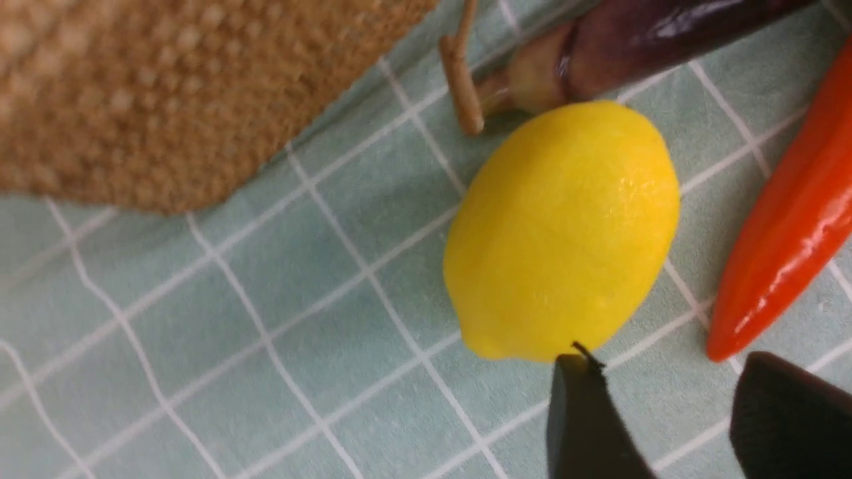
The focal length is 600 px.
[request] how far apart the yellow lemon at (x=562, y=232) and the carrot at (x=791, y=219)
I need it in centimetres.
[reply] about 8.9 cm
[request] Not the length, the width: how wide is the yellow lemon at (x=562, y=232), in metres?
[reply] about 0.060 m
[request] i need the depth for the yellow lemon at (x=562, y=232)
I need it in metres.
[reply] about 0.161 m
